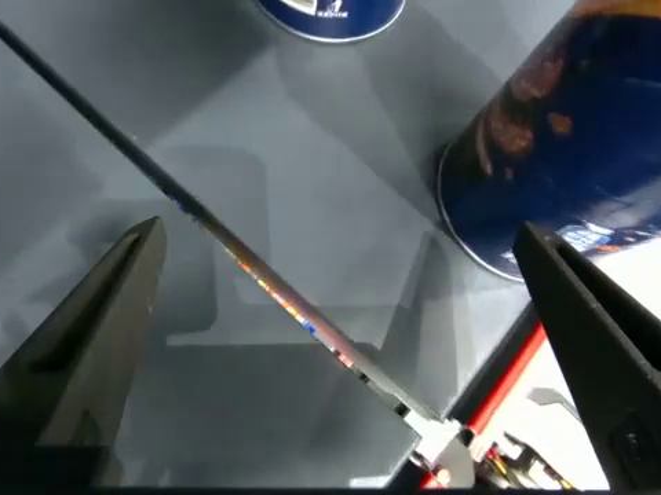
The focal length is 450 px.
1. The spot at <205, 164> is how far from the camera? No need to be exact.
16 centimeters.
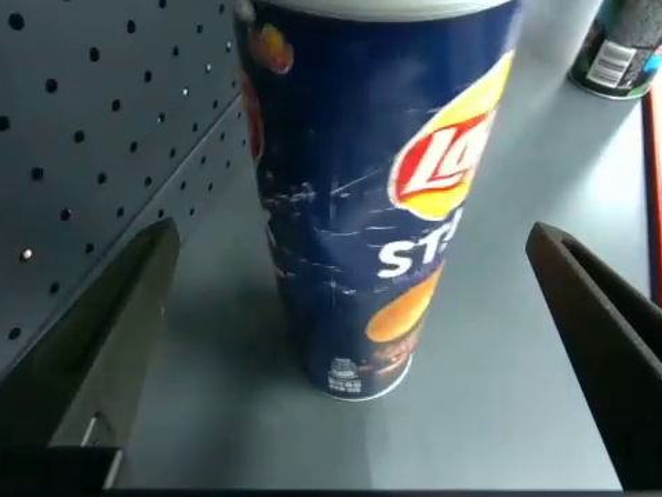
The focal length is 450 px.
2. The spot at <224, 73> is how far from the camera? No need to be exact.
31 centimeters.
